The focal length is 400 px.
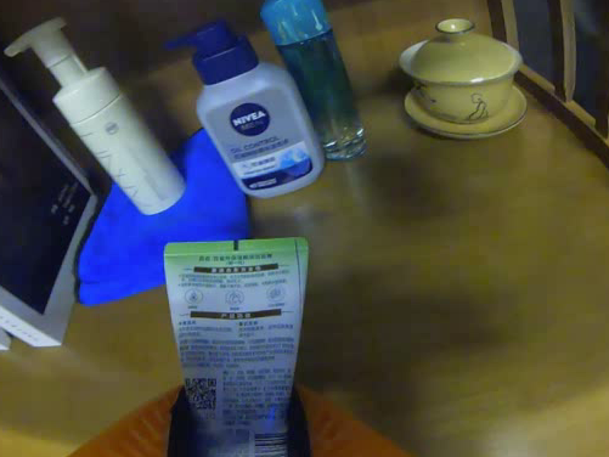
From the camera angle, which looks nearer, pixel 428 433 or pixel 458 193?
pixel 428 433

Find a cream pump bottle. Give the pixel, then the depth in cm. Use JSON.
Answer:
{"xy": [102, 125], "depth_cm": 22.7}

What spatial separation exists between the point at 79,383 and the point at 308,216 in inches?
7.48

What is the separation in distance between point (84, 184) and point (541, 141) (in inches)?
14.17

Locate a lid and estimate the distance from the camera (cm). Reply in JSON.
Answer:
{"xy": [462, 77], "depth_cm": 19.1}

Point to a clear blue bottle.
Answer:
(315, 71)

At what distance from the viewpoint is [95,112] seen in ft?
0.724

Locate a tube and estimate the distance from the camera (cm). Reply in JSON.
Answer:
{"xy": [237, 374], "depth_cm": 12.1}

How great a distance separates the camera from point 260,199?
260 millimetres

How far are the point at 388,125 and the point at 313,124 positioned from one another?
0.071 metres

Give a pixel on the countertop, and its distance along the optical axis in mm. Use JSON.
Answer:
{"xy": [503, 289], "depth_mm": 168}

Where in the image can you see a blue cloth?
(157, 247)

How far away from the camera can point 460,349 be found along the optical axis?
157mm

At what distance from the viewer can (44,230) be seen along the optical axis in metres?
0.254

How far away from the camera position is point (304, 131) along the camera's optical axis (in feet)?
0.714

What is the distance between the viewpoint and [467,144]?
23.6cm

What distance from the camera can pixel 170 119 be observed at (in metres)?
0.306

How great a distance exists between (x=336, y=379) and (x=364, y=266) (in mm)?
68

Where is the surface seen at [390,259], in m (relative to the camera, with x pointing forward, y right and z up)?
(0.201, 0.045, -0.018)

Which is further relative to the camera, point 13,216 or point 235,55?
point 13,216

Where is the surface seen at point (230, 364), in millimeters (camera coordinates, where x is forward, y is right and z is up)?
(121, -23, -51)

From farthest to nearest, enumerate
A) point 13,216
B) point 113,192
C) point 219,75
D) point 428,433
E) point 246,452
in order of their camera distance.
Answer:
point 113,192
point 13,216
point 219,75
point 428,433
point 246,452

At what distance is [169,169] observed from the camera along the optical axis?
26.7cm
